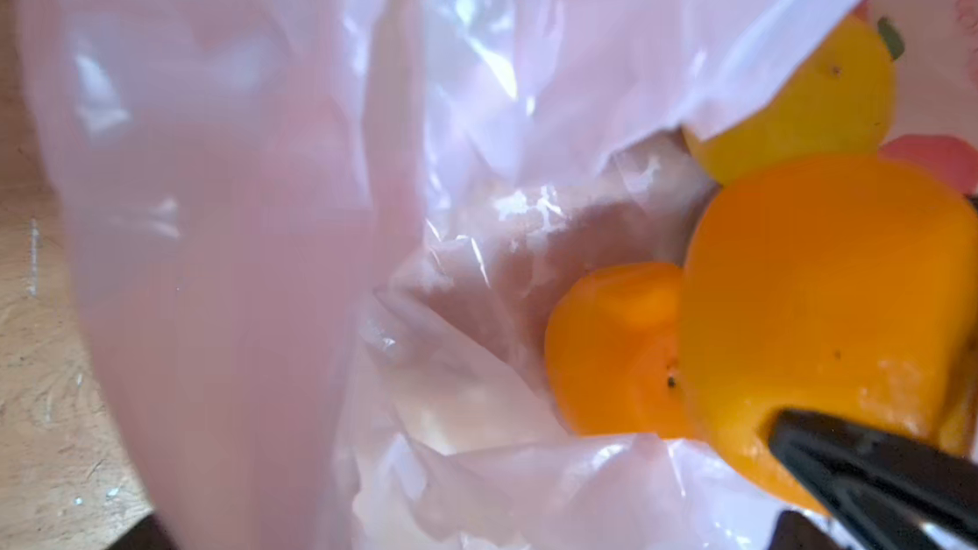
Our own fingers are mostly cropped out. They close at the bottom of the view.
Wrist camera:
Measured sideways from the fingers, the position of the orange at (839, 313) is 8.2 cm to the right.
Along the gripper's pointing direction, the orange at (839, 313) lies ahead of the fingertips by 4.3 cm.
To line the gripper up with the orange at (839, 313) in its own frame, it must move 1.2 cm up.
